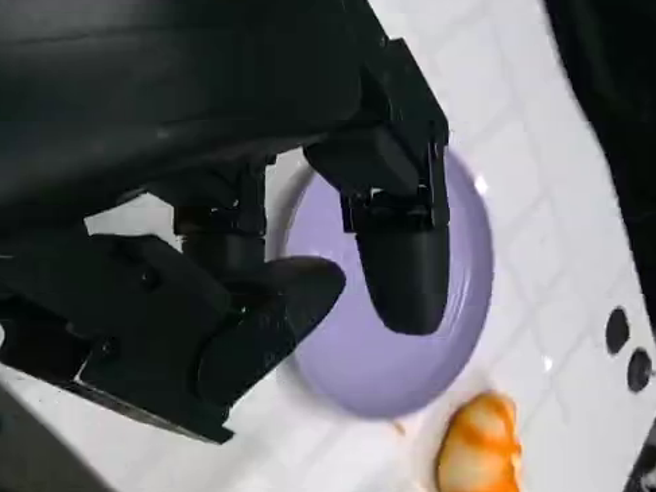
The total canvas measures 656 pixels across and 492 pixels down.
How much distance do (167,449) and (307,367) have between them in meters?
0.088

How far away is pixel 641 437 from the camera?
0.637 metres

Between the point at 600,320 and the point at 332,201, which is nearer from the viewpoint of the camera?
the point at 332,201

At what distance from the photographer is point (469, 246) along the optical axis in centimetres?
40.9

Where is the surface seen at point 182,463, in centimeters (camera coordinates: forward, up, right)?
(29.0, -11.8, -7.8)

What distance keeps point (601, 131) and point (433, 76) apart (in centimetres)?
52.7

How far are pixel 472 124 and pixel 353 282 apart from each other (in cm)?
17.6

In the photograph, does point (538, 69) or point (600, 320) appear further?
point (600, 320)

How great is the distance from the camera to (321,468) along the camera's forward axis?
0.345m

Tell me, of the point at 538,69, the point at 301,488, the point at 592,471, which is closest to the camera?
the point at 301,488

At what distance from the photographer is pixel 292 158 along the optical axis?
33.1 centimetres

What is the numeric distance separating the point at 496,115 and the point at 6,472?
2.460 feet

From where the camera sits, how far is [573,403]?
538mm

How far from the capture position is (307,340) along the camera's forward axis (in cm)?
32.7

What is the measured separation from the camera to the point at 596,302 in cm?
56.0

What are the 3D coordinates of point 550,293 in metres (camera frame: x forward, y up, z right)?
(0.506, -0.046, 0.218)

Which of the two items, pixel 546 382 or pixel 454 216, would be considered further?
pixel 546 382

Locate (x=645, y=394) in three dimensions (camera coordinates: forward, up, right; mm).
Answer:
(640, -190, 404)

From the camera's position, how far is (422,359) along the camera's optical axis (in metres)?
0.384

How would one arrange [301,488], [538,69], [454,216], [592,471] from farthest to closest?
[592,471] > [538,69] > [454,216] > [301,488]

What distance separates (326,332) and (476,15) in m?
0.288

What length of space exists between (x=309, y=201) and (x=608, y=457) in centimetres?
50.4

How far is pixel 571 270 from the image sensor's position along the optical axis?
527mm
